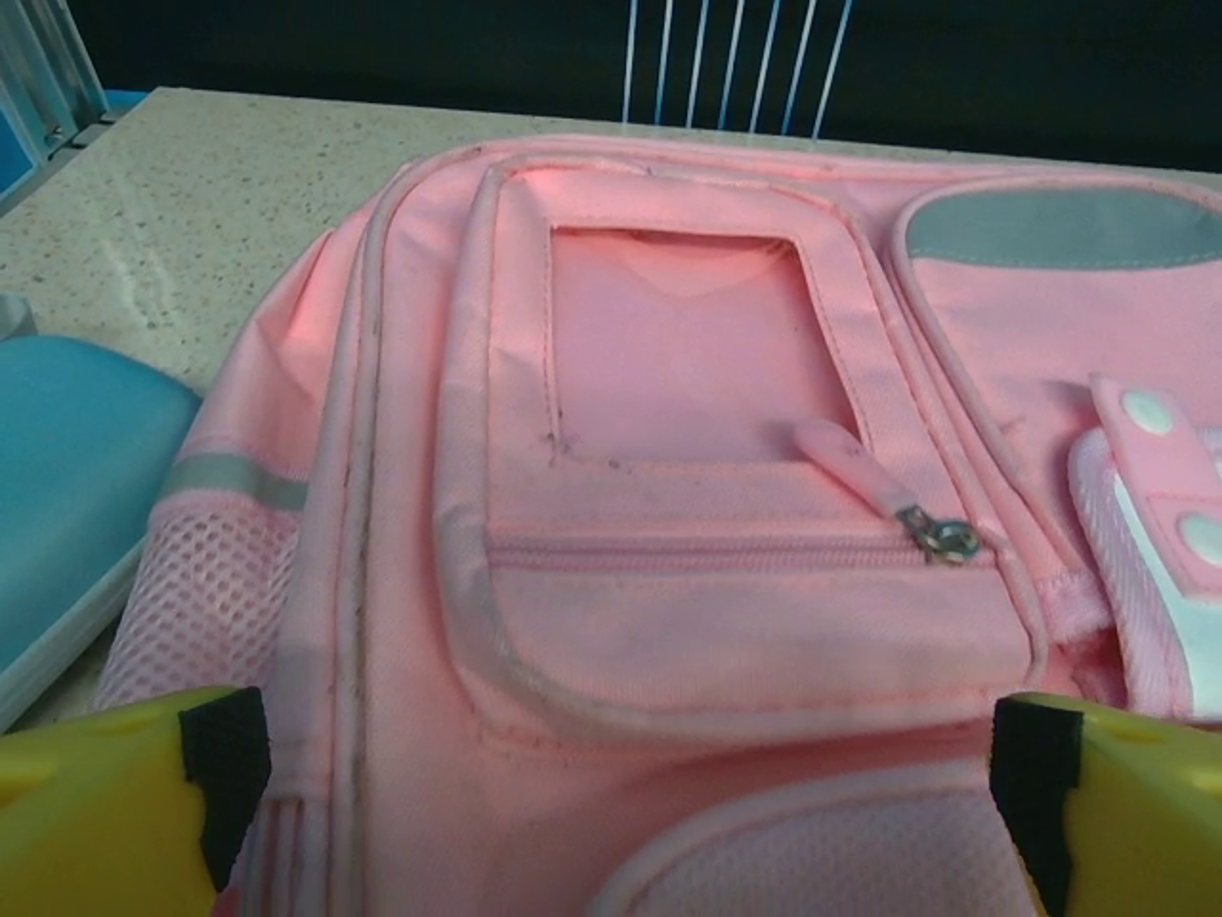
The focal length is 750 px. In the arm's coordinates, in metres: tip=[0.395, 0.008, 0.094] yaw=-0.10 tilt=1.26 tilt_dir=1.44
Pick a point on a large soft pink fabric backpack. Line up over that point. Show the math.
Large soft pink fabric backpack: pixel (634, 505)
Where the gripper would land: (601, 833)
Error right in the image ≈ 0.003 m
Error up in the image ≈ 0.056 m
Image right, in the arm's axes = (cos(yaw), sin(yaw)) = (cos(-0.10), sin(-0.10)) = (0.995, -0.100)
Image up, in the arm's axes = (-sin(yaw), cos(yaw)) = (0.100, 0.995)
Move = error right · image right + error up · image up = 0.003 · (0.995, -0.100) + 0.056 · (0.100, 0.995) = (0.009, 0.055) m
New position = tip + move = (0.395, 0.008) + (0.009, 0.055) = (0.404, 0.063) m
Length of the move = √(0.009² + 0.055²) = 0.056 m
Lined up already (within 0.02 m)? 0.056 ≥ 0.02, so no
